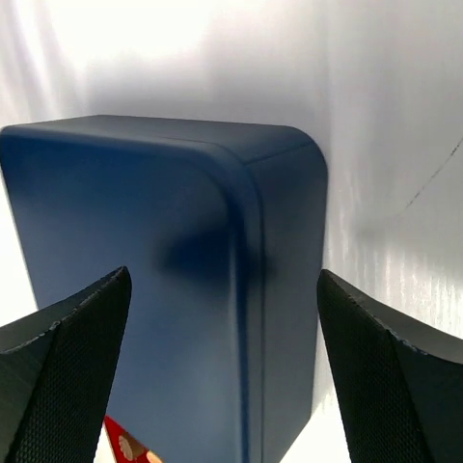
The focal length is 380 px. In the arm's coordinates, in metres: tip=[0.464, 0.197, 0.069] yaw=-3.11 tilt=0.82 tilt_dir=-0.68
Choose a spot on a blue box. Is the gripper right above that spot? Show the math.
Blue box: at (207, 207)
Where the gripper would land: (222, 276)
Error right in the picture ≈ 0.005 m (measured parallel to the ground, though from here the point appears left of the landing spot)
Error up in the picture ≈ 0.033 m
Picture right, in the arm's axes = (cos(yaw), sin(yaw)) = (cos(-3.11), sin(-3.11)) = (-1.000, -0.032)
Picture up, in the arm's axes = (-sin(yaw), cos(yaw)) = (0.032, -1.000)
Move = error right · picture right + error up · picture up = 0.005 · (-1.000, -0.032) + 0.033 · (0.032, -1.000) = (-0.004, -0.033) m
Goal = tip + move = (0.464, 0.197) + (-0.004, -0.033) = (0.460, 0.164) m
Length of the move = √((-0.004)² + (-0.033)²) = 0.033 m
Lined up (within 0.02 m)? 0.033 ≥ 0.02, so no
